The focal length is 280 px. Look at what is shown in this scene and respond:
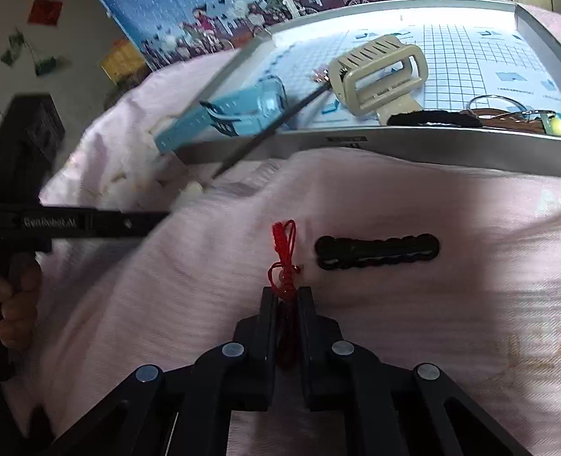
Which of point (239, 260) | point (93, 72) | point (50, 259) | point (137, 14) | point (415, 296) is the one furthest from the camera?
point (93, 72)

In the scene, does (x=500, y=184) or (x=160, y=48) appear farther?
(x=160, y=48)

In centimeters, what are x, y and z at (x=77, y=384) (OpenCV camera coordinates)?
(-11.6, 9.0, 10.8)

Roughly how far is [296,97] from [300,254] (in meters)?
0.161

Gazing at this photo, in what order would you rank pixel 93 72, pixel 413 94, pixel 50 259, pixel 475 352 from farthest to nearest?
pixel 93 72 → pixel 50 259 → pixel 413 94 → pixel 475 352

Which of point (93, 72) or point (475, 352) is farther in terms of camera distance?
point (93, 72)

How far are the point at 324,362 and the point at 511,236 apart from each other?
0.094 metres

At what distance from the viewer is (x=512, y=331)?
0.067 m

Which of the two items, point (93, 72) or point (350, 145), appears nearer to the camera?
point (350, 145)

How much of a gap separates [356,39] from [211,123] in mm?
195

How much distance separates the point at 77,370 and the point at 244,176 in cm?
17.2

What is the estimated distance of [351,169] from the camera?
136 millimetres

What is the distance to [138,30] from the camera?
2.895ft

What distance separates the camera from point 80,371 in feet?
0.371

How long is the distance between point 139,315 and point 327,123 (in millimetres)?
175

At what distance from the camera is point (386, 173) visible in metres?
0.129

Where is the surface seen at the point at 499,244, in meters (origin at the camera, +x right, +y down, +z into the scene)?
(0.092, 0.007, 0.090)

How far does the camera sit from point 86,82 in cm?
166.2

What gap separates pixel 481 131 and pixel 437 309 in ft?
0.268

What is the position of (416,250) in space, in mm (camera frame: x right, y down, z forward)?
(56, 9, 105)

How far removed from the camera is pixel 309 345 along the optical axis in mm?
81

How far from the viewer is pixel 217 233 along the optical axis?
13.7cm

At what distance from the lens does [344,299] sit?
10.9cm
